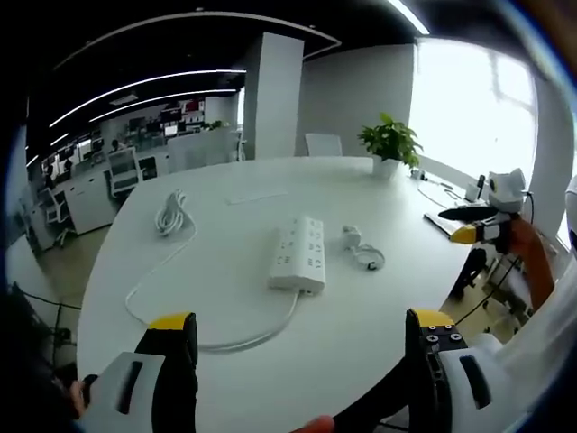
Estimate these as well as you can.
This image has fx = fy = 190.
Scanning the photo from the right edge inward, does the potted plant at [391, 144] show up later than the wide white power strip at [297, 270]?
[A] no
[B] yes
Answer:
[A] no
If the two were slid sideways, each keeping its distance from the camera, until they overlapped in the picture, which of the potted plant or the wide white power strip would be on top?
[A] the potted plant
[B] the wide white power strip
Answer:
[B] the wide white power strip
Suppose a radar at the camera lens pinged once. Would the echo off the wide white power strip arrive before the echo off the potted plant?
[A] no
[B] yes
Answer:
[B] yes
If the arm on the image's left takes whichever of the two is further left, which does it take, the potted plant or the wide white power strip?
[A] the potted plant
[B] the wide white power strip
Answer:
[B] the wide white power strip
